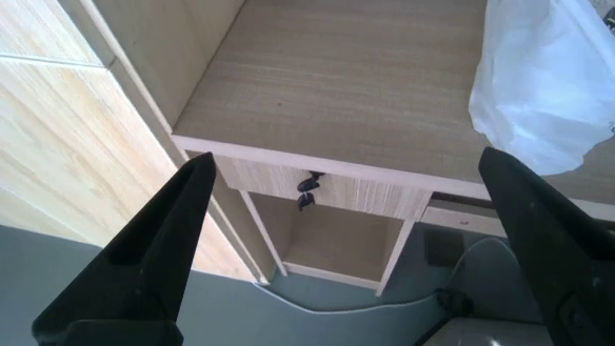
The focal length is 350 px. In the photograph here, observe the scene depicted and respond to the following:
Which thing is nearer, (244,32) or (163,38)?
(163,38)

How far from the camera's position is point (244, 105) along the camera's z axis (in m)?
0.437

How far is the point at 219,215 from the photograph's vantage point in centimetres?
61.4

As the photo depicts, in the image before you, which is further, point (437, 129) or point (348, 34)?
point (348, 34)

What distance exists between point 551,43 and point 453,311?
85.0 centimetres

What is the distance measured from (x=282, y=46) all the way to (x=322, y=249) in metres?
0.603

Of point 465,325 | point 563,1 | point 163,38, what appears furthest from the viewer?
point 465,325

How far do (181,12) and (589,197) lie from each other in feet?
1.617

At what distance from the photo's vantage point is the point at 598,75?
272 millimetres

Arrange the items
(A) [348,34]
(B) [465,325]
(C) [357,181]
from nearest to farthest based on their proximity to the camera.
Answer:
1. (C) [357,181]
2. (A) [348,34]
3. (B) [465,325]

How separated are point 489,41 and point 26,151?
63.9 cm

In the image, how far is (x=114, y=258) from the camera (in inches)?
3.28

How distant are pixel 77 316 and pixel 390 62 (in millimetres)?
463

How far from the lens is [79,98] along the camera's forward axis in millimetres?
366

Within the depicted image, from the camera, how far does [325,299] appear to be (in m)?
0.992

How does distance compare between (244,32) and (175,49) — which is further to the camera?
(244,32)

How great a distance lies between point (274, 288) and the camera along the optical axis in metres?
1.019

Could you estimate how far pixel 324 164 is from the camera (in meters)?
0.394

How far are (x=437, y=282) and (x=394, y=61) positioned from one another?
29.78 inches

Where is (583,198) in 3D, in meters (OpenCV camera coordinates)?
(0.288, 0.026, 0.347)

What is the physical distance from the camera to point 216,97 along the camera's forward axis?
44.7cm

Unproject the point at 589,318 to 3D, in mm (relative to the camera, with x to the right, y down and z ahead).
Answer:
(65, 34, 77)

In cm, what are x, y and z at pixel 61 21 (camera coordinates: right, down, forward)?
(-20.1, -12.4, 28.0)
